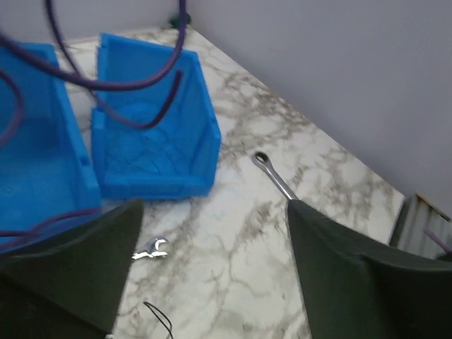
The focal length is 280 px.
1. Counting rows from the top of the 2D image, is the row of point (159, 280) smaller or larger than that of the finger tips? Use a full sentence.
The row number is larger for point (159, 280).
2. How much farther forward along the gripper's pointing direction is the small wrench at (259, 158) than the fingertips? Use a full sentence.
The remaining forward travel before the fingers are even with the small wrench at (259, 158) is 27.3 centimeters.
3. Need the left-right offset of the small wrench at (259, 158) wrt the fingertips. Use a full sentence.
Measured left/right from the fingertips, the small wrench at (259, 158) sits 6.6 centimeters right.
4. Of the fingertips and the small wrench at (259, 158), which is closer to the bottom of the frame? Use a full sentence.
The fingertips are nearer the bottom of the frame than the small wrench at (259, 158).
